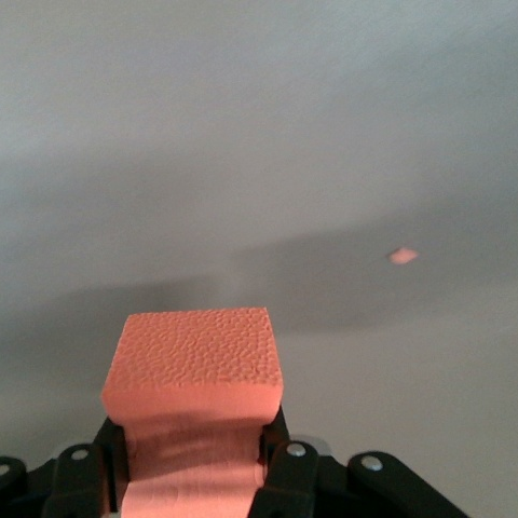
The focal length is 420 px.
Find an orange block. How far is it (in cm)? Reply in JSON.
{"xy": [193, 389], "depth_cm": 13.0}
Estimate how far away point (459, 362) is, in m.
0.295
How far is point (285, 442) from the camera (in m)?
0.119
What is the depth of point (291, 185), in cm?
25.4
